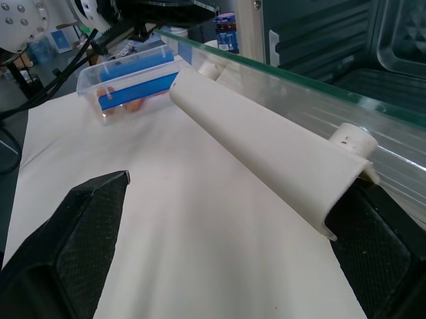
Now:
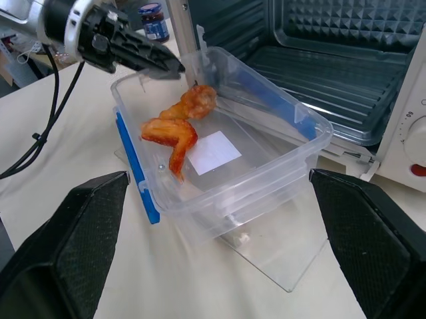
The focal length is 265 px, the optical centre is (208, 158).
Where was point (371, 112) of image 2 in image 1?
out of view
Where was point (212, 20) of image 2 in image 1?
[292, 26]
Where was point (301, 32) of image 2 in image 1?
[421, 53]
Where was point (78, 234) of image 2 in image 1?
on the gripper
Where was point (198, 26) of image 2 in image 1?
[271, 32]
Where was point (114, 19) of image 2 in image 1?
moved
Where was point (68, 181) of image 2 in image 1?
hidden
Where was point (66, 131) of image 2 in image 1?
[108, 138]
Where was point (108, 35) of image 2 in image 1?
moved
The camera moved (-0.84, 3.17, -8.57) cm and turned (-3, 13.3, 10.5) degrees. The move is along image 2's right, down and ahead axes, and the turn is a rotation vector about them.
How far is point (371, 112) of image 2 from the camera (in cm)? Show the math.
In image 1: out of view, so can't triangulate
Depth by eye ≈ 27.6 cm
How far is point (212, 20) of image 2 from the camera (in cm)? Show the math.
In image 1: (292, 26)
Lens distortion: small
With the camera's turn undone = (292, 26) rotated by (3, -13.3, -10.5) degrees = (203, 6)
Disparity in y = 6 - 20 = -14 px
Pixels from centre = 6 - 158 = -152 px
Depth = (focal length * move down - pixels from centre * move ahead) / disparity = (265 * 3.17 - (-152) * (-8.57)) / (-14) = (840.05 - 1302.64) / (-14) = -462.59 / (-14) = 33.0 cm
